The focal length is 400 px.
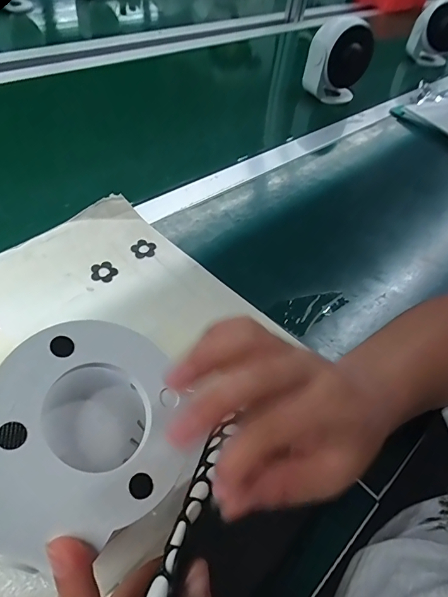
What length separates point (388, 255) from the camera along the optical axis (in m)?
0.475

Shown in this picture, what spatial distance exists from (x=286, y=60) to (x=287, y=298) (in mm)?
1079

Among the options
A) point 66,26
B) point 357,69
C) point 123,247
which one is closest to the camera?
point 123,247

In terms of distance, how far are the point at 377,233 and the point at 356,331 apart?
17.1 cm

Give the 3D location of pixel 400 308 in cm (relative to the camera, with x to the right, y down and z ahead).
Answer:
(19.1, 1.1, 43.0)

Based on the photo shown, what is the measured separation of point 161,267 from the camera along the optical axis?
1.386 ft

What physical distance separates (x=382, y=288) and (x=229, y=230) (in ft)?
0.614

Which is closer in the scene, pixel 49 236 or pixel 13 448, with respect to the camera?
pixel 13 448

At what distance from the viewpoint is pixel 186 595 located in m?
0.162

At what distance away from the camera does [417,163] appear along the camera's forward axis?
2.086 feet

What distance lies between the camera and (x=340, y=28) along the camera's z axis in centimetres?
71.5

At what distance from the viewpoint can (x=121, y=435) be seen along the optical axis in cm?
19.8

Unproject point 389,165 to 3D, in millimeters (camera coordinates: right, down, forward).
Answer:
(260, -211, 628)

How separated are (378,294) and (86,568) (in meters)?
0.373

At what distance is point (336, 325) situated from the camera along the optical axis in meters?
0.399

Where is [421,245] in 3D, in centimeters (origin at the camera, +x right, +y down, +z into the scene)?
(25.1, -6.7, 50.5)

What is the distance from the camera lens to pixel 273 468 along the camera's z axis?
17.0 centimetres

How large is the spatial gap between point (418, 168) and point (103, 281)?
20.47 inches

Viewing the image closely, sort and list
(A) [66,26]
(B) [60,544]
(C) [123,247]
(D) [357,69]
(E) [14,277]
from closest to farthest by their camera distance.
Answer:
(B) [60,544] < (E) [14,277] < (C) [123,247] < (D) [357,69] < (A) [66,26]

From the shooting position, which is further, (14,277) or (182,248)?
(182,248)

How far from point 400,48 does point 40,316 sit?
3.948 ft

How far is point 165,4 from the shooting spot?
58.01 inches
